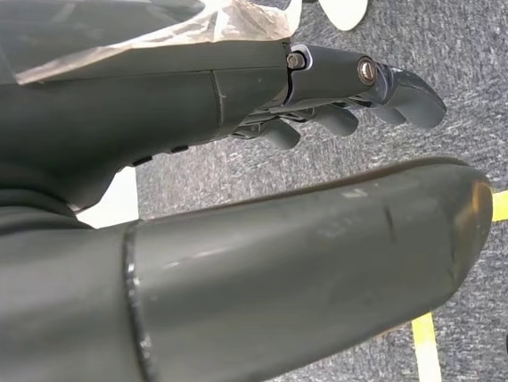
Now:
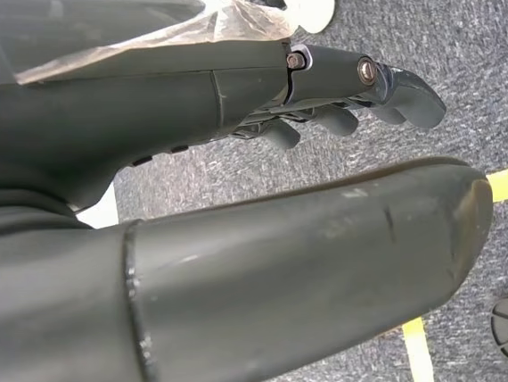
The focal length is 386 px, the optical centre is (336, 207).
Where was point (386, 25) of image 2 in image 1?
[419, 26]
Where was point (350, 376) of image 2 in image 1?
[357, 379]
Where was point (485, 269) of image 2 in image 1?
[504, 284]
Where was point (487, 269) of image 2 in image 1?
[506, 285]
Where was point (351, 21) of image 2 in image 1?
[383, 21]
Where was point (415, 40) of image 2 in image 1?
[449, 44]
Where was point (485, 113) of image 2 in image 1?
out of view
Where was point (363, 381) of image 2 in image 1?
out of view
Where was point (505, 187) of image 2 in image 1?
out of view
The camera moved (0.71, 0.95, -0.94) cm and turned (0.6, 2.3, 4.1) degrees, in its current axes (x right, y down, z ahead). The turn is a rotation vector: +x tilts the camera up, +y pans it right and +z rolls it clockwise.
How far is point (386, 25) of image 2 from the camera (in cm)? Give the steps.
Match in image 1: (419, 26)
Lens distortion: small
With the camera's turn undone = (419, 26) rotated by (-0.6, -2.3, -4.1) degrees = (390, 27)
Parallax in x = 390 - 386 = 4 px, too small to triangulate
Estimated depth ≈ 71.9 cm
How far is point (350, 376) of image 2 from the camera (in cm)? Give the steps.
Match in image 1: (357, 379)
Lens distortion: small
With the camera's turn undone = (357, 379) rotated by (-0.6, -2.3, -4.1) degrees = (354, 382)
Parallax in y = 382 - 376 = 6 px, too small to triangulate
Estimated depth ≈ 76.4 cm
